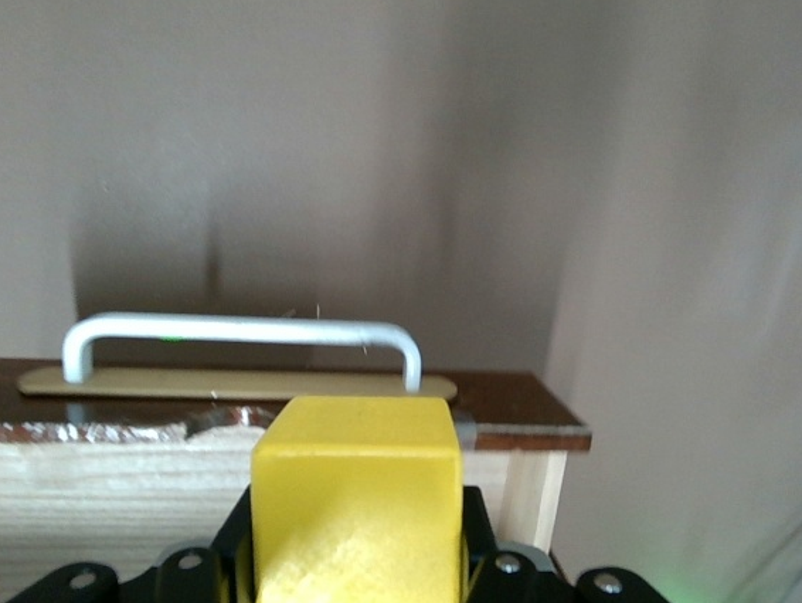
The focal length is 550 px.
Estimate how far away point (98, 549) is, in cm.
32.0
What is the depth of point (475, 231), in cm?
41.2
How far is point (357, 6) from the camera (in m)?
0.36
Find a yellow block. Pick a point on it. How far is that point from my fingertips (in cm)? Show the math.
Where the fingertips would meet: at (367, 515), depth ≈ 16.4 cm
Yellow block: at (357, 519), depth ≈ 13.5 cm
Ahead = object depth - fingertip depth = 13.5 - 16.4 = -2.9 cm
Right of the fingertips ≈ 0.0 cm
Down from the fingertips ≈ -0.9 cm
Total distance = √(ahead² + right² + down²) = √((-2.9)² + 0.0² + (-0.9)²) = 3.0 cm
